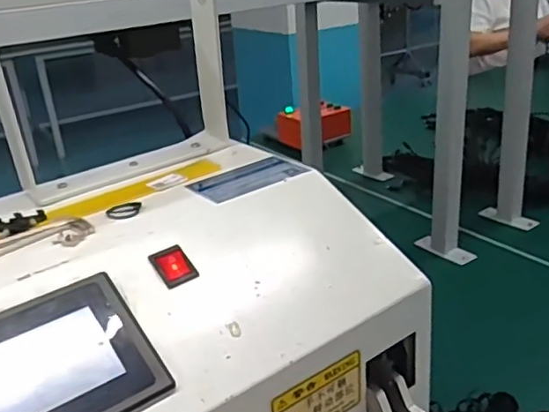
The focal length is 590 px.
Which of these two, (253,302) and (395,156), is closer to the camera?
(253,302)

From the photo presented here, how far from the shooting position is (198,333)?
38.8cm

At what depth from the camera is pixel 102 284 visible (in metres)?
0.395

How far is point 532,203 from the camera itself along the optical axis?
3.893ft

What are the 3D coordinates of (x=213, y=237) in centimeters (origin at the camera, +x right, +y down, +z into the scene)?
(-4.6, 2.4, 44.6)

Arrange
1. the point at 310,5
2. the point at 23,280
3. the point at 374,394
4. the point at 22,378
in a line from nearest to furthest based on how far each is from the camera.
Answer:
the point at 22,378 < the point at 23,280 < the point at 374,394 < the point at 310,5

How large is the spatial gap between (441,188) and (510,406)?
356 millimetres

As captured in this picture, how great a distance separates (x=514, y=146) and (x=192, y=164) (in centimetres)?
60.6

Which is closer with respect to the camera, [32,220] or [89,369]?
[89,369]

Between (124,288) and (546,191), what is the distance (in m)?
1.004

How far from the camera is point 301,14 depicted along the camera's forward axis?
1.023m

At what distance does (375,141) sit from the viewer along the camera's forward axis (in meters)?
1.205

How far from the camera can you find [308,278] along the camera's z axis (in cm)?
43.3

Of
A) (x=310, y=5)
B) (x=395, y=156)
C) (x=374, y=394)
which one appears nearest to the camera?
(x=374, y=394)

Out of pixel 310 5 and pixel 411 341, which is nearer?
pixel 411 341

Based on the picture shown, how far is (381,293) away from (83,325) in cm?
20.9

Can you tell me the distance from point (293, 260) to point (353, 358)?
0.274ft

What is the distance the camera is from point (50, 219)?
46.8 cm

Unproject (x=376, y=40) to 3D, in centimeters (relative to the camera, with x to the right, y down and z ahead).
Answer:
(18.8, -30.5, 107.6)

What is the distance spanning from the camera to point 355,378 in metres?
0.430

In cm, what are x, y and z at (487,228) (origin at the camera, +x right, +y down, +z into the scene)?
(37.5, 4.0, 103.1)

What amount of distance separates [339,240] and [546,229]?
2.739 feet

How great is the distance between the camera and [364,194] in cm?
113.9
